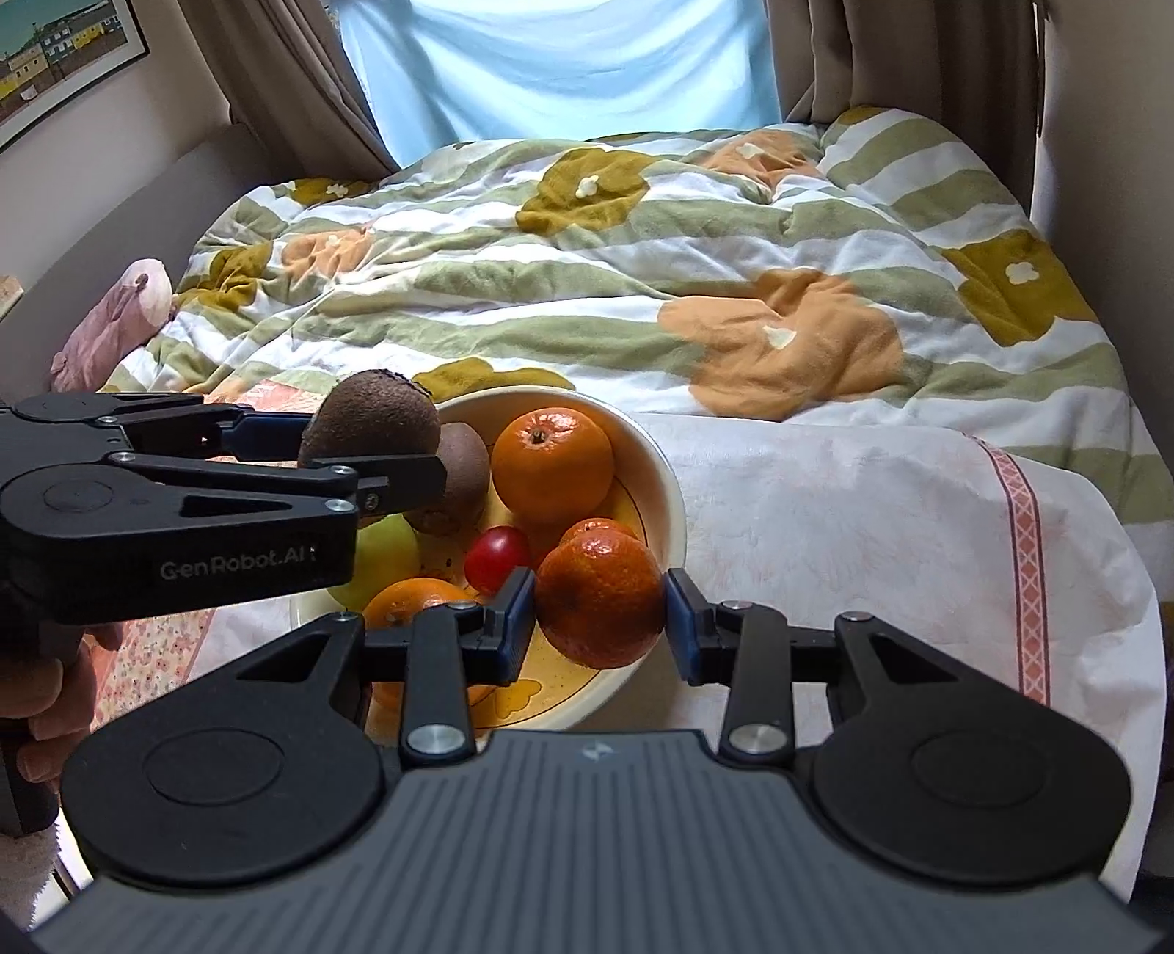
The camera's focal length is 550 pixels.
Query: With the kiwi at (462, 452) as reference, answer right or left: where is the pink soft toy in the image?
Result: Left
Query: Given a maximum jaw aperture of 0.1 m, is the small orange at (552, 465) too wide to be grasped between the jaws? Write 1 for yes and 0 for no.
Result: 0
Query: The pink soft toy stays put; if you carried the small orange at (552, 465) there, would you move it right or left across the image?
Result: Left
Query: Is the small orange at (552, 465) closer to the camera or farther from it than the pink soft toy?
Result: Closer
Query: hey, quick one: if someone slid the pink soft toy over to the kiwi, would it be getting closer to the camera or farther from it?
Result: Closer
Query: With the pink soft toy as reference, answer right or left: where is the small red tomato at (503, 548) in the image?
Result: Right
Query: Does the pink soft toy lie closer to the camera than the small red tomato at (503, 548), or farther from it?
Result: Farther
Query: For moving the small orange at (552, 465) to the pink soft toy, state the direction in the image: up or down.
Result: Up
